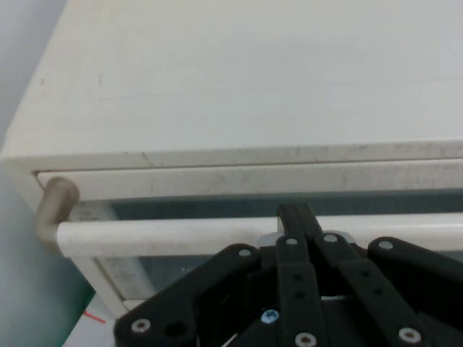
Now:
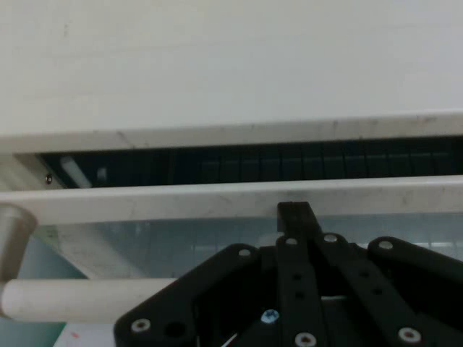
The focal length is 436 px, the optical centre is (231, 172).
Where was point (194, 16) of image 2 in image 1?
[201, 81]
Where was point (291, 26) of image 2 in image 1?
[271, 90]
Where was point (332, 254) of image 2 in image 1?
on the gripper
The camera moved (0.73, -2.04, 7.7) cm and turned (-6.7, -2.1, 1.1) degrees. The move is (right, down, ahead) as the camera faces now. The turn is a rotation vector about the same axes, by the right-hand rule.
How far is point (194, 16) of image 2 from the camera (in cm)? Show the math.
Same point in image 1: (201, 81)
Lens distortion: small
With the camera's turn undone = (201, 81) rotated by (6.7, 2.1, -1.1) degrees = (214, 27)
Shift in x = 214 − 194 = 20 px
Pixels from centre = 214 − 231 = -17 px
Depth = (focal length × move right − pixels from centre × move ahead) / shift = (436 × 0.73 − (-17) × 7.7) / 20 = (318.28 − (-130.9)) / 20 = 449.18 / 20 = 22.5 cm
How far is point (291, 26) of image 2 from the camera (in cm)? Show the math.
Same point in image 1: (271, 90)
Lens distortion: small
With the camera's turn undone = (271, 90) rotated by (6.7, 2.1, -1.1) degrees = (286, 34)
Shift in y = 34 − 26 = 8 px, too small to triangulate
Depth by eye ≈ 21.0 cm
